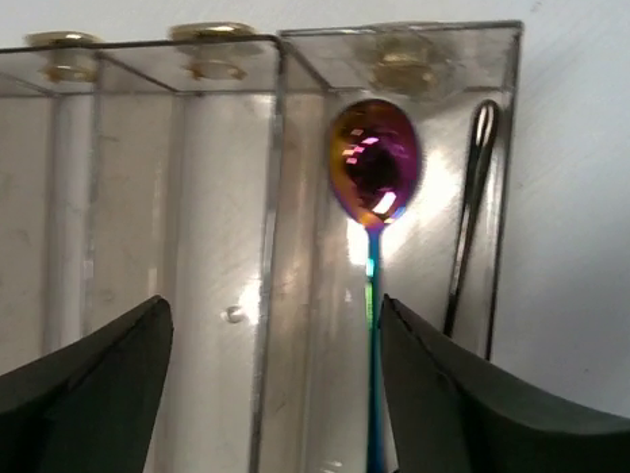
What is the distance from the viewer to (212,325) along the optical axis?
26.3 centimetres

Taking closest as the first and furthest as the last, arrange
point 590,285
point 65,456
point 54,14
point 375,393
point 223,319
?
1. point 65,456
2. point 590,285
3. point 375,393
4. point 223,319
5. point 54,14

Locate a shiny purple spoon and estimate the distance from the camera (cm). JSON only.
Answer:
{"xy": [375, 165], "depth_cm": 21.7}

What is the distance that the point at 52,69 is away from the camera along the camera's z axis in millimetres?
245

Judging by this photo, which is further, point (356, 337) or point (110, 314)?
point (110, 314)

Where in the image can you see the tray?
[273,191]

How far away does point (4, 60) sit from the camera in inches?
9.27

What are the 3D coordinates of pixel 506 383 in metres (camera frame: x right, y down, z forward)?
(0.032, 0.025, 0.089)

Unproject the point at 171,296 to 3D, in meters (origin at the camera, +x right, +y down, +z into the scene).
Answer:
(-0.074, 0.031, 0.270)

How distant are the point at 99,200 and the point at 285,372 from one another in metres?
0.139

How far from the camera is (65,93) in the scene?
28.9cm

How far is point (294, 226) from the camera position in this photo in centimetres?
24.9

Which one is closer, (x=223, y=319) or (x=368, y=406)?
(x=368, y=406)

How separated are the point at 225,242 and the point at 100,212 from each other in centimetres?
7.7

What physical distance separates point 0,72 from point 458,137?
0.220 m

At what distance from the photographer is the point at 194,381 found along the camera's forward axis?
26.6cm

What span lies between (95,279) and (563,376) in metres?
0.234

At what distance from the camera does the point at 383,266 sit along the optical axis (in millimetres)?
237

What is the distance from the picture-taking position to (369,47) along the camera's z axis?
0.187 meters
